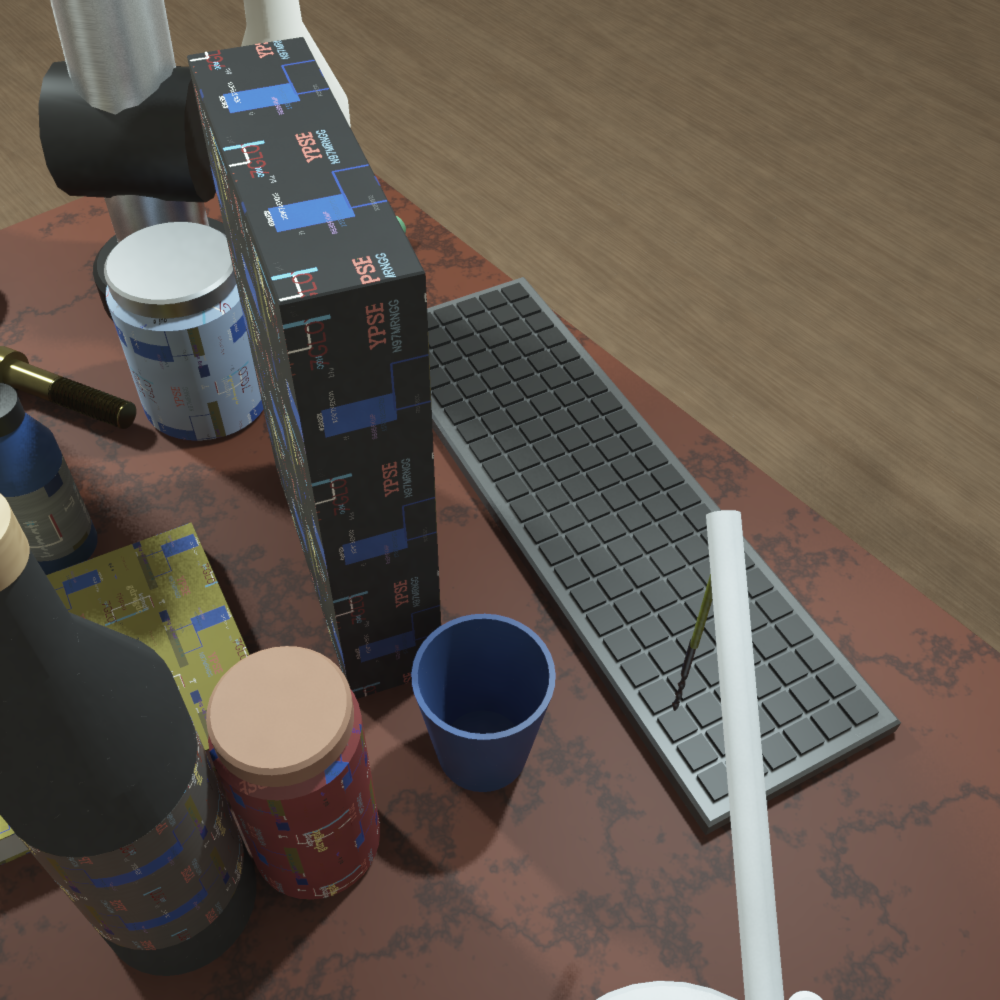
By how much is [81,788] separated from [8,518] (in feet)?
0.36

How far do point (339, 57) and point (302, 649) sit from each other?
2395 mm

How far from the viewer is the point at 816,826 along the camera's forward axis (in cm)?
56.6

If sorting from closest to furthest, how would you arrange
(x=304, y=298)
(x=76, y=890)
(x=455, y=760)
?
1. (x=304, y=298)
2. (x=76, y=890)
3. (x=455, y=760)

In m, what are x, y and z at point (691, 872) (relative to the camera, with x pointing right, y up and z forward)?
(0.098, -0.191, 0.549)

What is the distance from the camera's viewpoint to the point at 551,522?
0.67 m

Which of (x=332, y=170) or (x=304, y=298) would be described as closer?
(x=304, y=298)

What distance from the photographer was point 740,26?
269.1cm

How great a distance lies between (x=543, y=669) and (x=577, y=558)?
131 mm

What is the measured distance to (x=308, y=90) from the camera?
0.48 metres

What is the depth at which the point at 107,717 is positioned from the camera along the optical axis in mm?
365

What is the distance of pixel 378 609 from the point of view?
0.55 metres

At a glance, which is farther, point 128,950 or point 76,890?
point 128,950

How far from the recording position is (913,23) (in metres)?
2.72

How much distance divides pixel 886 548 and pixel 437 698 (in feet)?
4.08

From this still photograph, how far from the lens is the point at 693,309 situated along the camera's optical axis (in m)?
1.99

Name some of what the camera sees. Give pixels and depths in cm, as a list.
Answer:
- bolt (64, 390): 73.1 cm

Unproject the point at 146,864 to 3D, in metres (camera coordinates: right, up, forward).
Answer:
(-0.138, -0.142, 0.418)
